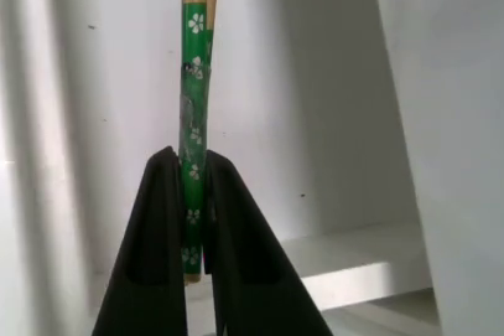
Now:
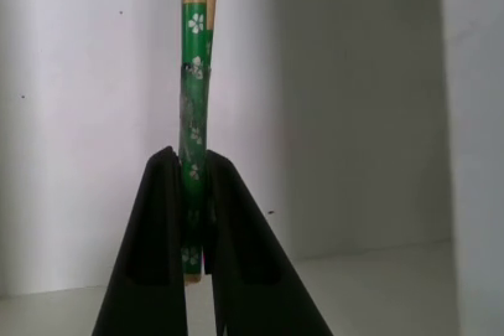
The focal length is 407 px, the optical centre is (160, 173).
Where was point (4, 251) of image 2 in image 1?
[93, 236]
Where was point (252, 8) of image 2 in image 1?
[261, 37]
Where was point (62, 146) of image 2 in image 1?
[130, 153]
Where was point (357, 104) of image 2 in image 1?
[351, 100]
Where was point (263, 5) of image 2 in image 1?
[269, 34]
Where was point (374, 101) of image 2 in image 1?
[364, 95]
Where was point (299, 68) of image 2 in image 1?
[302, 77]
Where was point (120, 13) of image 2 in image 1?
[166, 51]
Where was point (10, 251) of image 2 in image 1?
[98, 235]
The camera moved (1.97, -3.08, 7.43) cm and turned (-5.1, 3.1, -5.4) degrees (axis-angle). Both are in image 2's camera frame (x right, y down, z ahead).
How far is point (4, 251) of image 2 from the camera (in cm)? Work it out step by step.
Same point in image 1: (93, 236)
Lens distortion: small
Corrected for the turn = (93, 236) rotated by (5.1, -3.1, 5.4) degrees = (67, 192)
Parallax in x = 67 - 4 = 63 px
Pixels from centre = 67 - 160 = -93 px
Depth = (focal length * move right - pixels from centre * move ahead) / parallax = (407 * 1.97 - (-93) * 7.43) / 63 = (801.79 - (-690.99)) / 63 = 1492.78 / 63 = 23.7 cm
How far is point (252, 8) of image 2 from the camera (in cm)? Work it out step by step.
Same point in image 1: (261, 37)
Lens distortion: small
Corrected for the turn = (261, 37) rotated by (5.1, -3.1, 5.4) degrees = (255, 7)
Parallax in x = 255 - 252 = 3 px, too small to triangulate
Depth: about 22.9 cm
